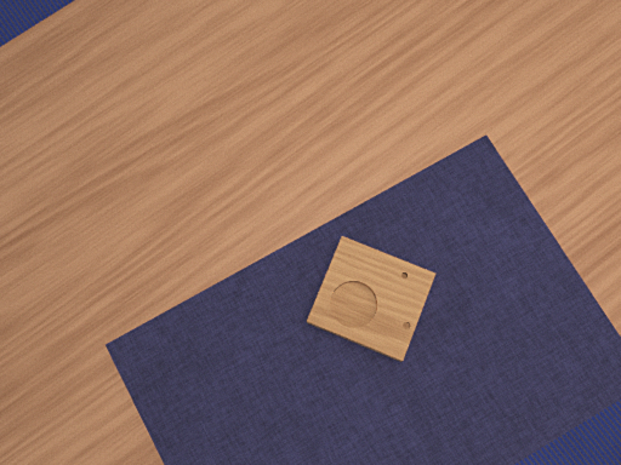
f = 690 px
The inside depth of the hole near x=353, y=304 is 10 millimetres.
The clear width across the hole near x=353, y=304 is 47 millimetres.
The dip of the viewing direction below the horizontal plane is 77°.
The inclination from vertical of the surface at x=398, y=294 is 90°.
